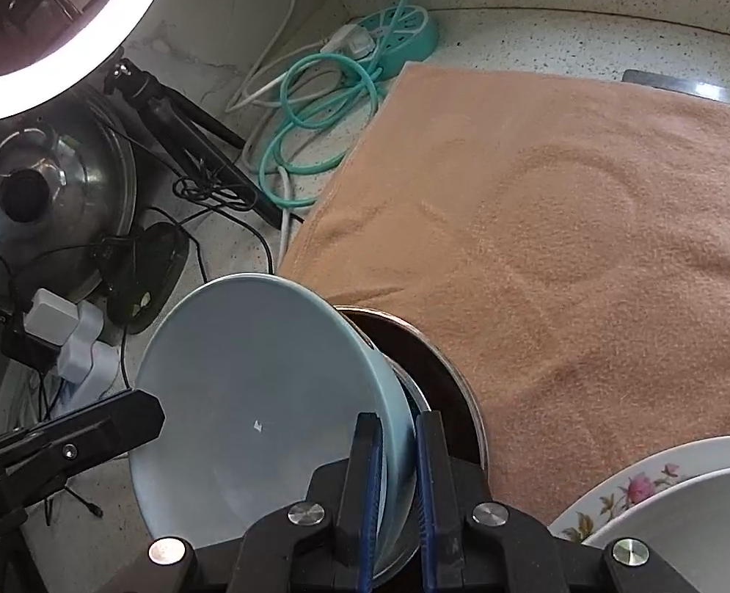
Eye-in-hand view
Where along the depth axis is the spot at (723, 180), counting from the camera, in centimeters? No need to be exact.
20cm.

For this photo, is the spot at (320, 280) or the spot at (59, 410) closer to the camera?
The spot at (320, 280).

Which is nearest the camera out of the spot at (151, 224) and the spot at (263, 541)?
The spot at (263, 541).

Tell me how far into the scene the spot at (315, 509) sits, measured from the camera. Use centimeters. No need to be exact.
8cm.

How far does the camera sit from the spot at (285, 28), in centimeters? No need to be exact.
49cm.

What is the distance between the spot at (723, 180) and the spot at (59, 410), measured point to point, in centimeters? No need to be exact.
64cm.

